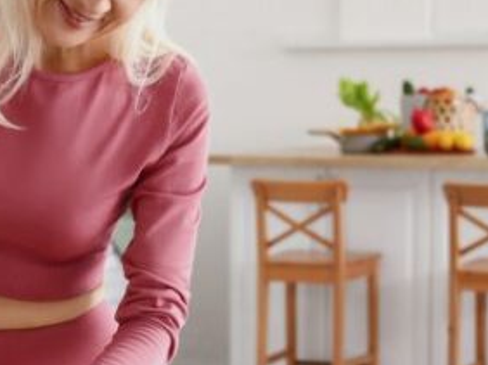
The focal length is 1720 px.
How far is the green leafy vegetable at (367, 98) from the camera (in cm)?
603.1
